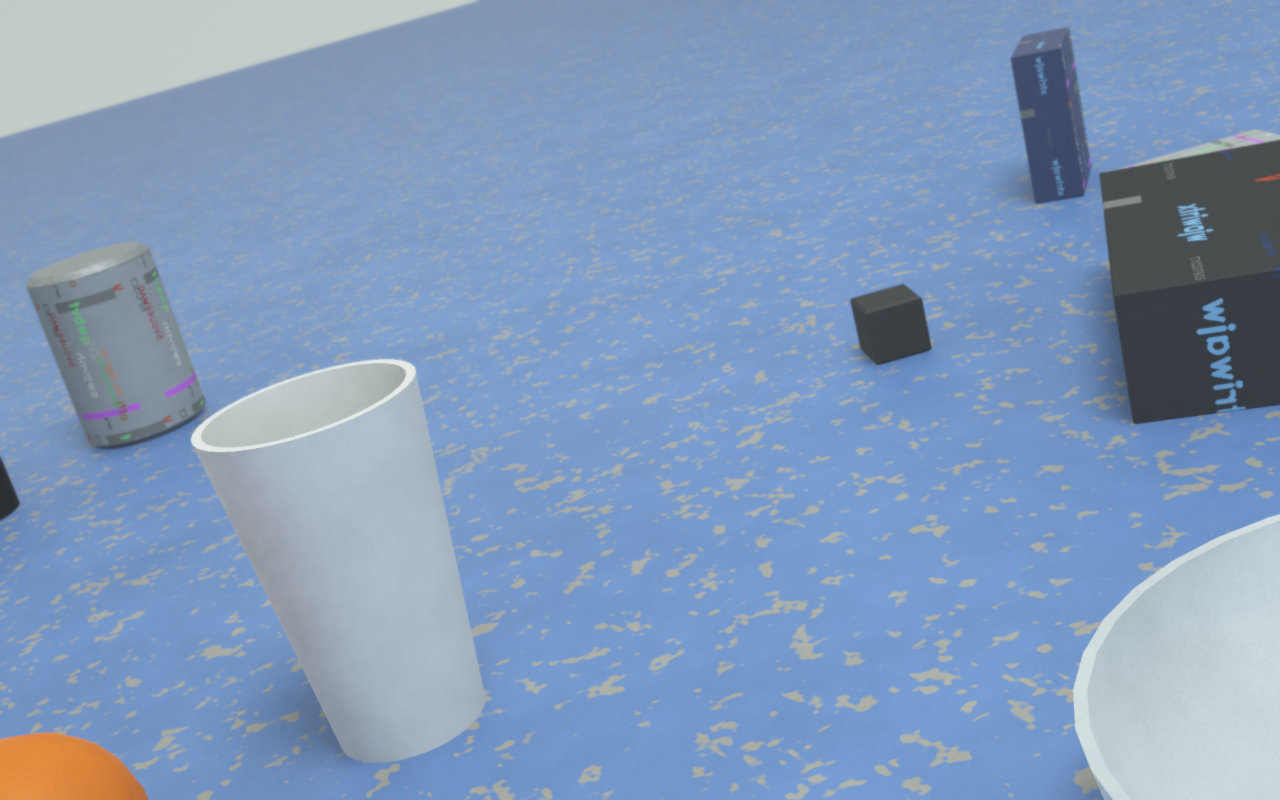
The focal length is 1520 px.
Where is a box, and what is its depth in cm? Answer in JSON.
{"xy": [1051, 115], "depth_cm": 88.5}
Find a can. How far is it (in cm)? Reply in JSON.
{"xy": [117, 345], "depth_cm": 88.9}
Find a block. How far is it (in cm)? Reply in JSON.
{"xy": [891, 324], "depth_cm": 70.5}
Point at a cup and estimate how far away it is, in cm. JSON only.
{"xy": [353, 550], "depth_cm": 44.9}
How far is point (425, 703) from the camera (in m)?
0.474
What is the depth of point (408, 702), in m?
0.472
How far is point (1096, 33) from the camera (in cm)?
141.8
